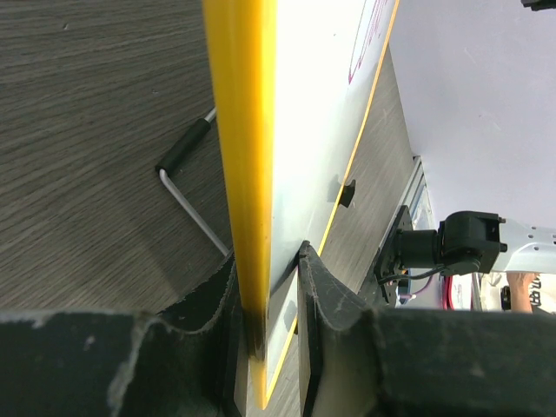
<question>depth from camera for pixel (79, 273)
(Unit: millimetres)</question>
<answer>165 millimeters</answer>
<question>Can you tell me which is farther away, pixel (224, 42) or pixel (217, 374)?</question>
<answer>Pixel (217, 374)</answer>
<question>Pixel (503, 105) and pixel (250, 53): which of them is farther from the lens?</question>
<answer>Pixel (503, 105)</answer>
<question>What's the front-to-back distance from pixel (456, 25) to pixel (462, 160), relative to the camera, in millimetres?</question>
<answer>117 millimeters</answer>
<question>need distance pixel (217, 374) to pixel (462, 160)
(Unit: millimetres)</question>
<answer>801 millimeters</answer>
